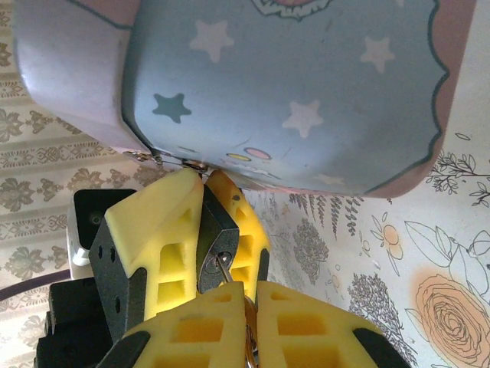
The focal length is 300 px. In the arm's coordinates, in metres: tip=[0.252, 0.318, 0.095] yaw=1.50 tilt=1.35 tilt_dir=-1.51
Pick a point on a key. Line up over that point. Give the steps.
Key: pixel (223, 267)
Spot straight below the gripper: (469, 250)
Gap right in the image ≈ -0.019 m
Gap up in the image ≈ -0.004 m
Image right, in the arm's axes = (cos(yaw), sin(yaw)) = (cos(1.50), sin(1.50)) = (0.071, 0.997)
Image up, in the arm's axes = (-sin(yaw), cos(yaw)) = (-0.997, 0.071)
Move = gap right * image right + gap up * image up = -0.019 * (0.071, 0.997) + (-0.004) * (-0.997, 0.071) = (0.003, -0.019) m
New position = tip + move = (0.252, 0.318) + (0.003, -0.019) = (0.255, 0.299) m
Distance to move = sqrt(0.003^2 + (-0.019)^2) = 0.019 m
Lined up before moving (within 0.02 m)? 0.019 < 0.02, so yes
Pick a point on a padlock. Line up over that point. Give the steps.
Padlock: pixel (216, 244)
Spot straight below the gripper: (469, 250)
Gap right in the image ≈ -0.020 m
Gap up in the image ≈ 0.008 m
Image right, in the arm's axes = (cos(yaw), sin(yaw)) = (cos(1.50), sin(1.50)) = (0.071, 0.997)
Image up, in the arm's axes = (-sin(yaw), cos(yaw)) = (-0.997, 0.071)
Move = gap right * image right + gap up * image up = -0.020 * (0.071, 0.997) + 0.008 * (-0.997, 0.071) = (-0.009, -0.019) m
New position = tip + move = (0.252, 0.318) + (-0.009, -0.019) = (0.243, 0.299) m
Distance to move = sqrt((-0.009)^2 + (-0.019)^2) = 0.021 m
Lined up before moving (within 0.02 m)? 0.021 >= 0.02, so no
